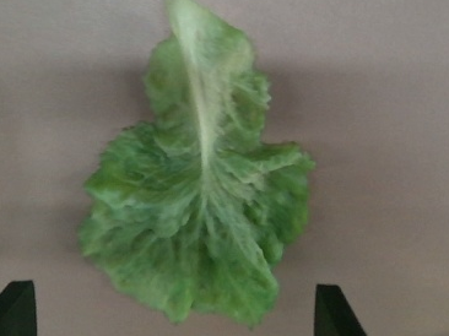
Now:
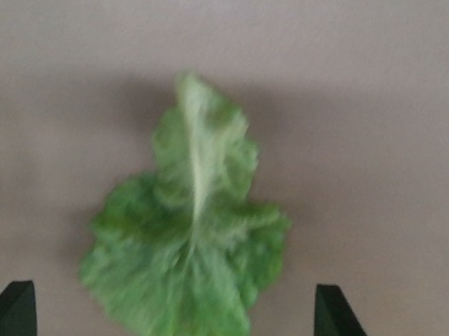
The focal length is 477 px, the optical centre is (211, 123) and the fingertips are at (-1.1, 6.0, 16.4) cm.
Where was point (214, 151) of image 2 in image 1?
[218, 85]
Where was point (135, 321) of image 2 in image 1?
[148, 291]
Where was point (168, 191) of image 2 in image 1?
[170, 139]
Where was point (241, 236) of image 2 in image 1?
[258, 183]
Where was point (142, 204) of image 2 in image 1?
[143, 158]
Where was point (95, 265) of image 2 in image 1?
[96, 232]
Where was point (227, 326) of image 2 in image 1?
[252, 288]
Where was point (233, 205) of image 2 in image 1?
[246, 148]
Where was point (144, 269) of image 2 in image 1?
[152, 231]
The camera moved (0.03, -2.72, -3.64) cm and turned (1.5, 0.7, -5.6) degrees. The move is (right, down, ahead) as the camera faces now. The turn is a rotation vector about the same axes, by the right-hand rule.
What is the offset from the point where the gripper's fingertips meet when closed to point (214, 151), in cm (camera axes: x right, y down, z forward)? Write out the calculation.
Same point in image 1: (218, 85)
Lens distortion: small
With the camera's turn undone = (218, 85) rotated by (-1.5, -0.7, 5.6) degrees = (215, 98)
Shift in y = 98 - 151 = -53 px
Pixels from centre = 98 - 123 = -25 px
Depth = (focal length × move down - pixels from centre × move ahead) / shift = (477 × (-2.72) - (-25) × (-3.64)) / (-53) = (-1297.44 - 91) / (-53) = -1388.44 / (-53) = 26.2 cm
Right of the camera = (x - centre x) × depth / focal length = (214 - 211) × 26.2 / 477 = 0.2 cm
Down from the camera = (y - centre y) × depth / focal length = (151 - 123) × 26.2 / 477 = 1.5 cm
Offset = (right, down, depth) - fingertips = (0.2, 1.5, 26.2) - (-1.1, 6.0, 16.4) = (1.3, -4.5, 9.8) cm
Would closing now pinch that exact spot? no
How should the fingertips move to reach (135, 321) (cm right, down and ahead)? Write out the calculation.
Same point in image 1: (148, 291)
Lens distortion: small
With the camera's turn undone = (148, 291) rotated by (-1.5, -0.7, 5.6) degrees = (125, 298)
Shift in y = 298 - 321 = -23 px
Pixels from centre = 298 - 123 = 175 px
Depth = (focal length × move down - pixels from centre × move ahead) / shift = (477 × (-2.72) - 175 × (-3.64)) / (-23) = (-1297.44 - (-637)) / (-23) = -660.44 / (-23) = 28.7 cm
Right of the camera = (x - centre x) × depth / focal length = (135 - 211) × 28.7 / 477 = -4.6 cm
Down from the camera = (y - centre y) × depth / focal length = (321 - 123) × 28.7 / 477 = 11.9 cm
Offset = (right, down, depth) - fingertips = (-4.6, 11.9, 28.7) - (-1.1, 6.0, 16.4) = (-3.5, 5.9, 12.3) cm
Would closing now pinch that exact spot? no
